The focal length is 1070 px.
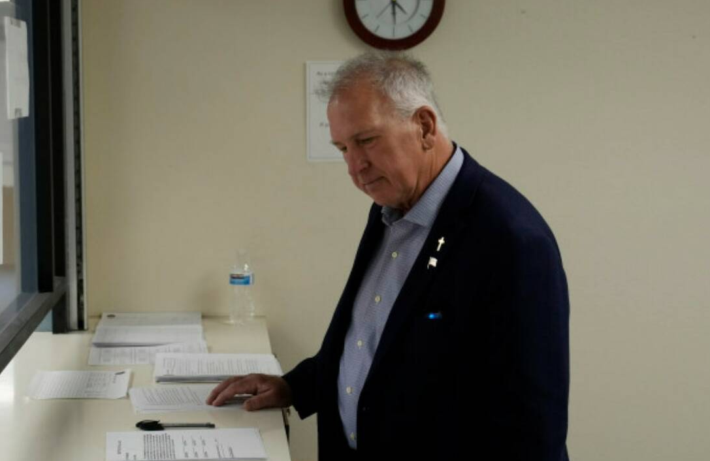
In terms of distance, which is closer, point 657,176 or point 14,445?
point 14,445

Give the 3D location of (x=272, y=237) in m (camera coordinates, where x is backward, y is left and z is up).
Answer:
(-3.51, 0.27, -0.02)

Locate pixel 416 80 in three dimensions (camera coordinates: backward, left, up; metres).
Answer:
(-2.10, -0.12, 0.29)

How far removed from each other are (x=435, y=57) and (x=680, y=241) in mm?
1033

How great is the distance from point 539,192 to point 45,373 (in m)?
1.70

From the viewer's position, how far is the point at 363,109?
207 centimetres

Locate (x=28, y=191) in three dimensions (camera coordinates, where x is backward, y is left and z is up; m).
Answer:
(-3.01, 0.92, 0.11)

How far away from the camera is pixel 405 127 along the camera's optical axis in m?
2.07

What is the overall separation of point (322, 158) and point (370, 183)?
1.38 meters

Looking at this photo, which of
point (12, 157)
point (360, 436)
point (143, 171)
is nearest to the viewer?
point (360, 436)

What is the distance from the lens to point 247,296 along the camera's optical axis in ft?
11.5

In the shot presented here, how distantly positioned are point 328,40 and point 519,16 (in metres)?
0.62

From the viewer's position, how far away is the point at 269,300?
354 cm

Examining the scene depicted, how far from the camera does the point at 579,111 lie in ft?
11.6

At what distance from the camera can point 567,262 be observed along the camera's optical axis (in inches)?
141

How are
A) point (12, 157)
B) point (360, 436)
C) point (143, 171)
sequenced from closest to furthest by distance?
point (360, 436)
point (12, 157)
point (143, 171)

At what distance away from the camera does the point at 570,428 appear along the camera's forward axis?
12.1 feet

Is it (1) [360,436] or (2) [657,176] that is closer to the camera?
(1) [360,436]

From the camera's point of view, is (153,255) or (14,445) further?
(153,255)

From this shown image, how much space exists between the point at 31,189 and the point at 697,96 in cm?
214

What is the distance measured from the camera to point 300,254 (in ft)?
11.6

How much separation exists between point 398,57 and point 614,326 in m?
1.80

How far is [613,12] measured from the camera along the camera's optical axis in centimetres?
349
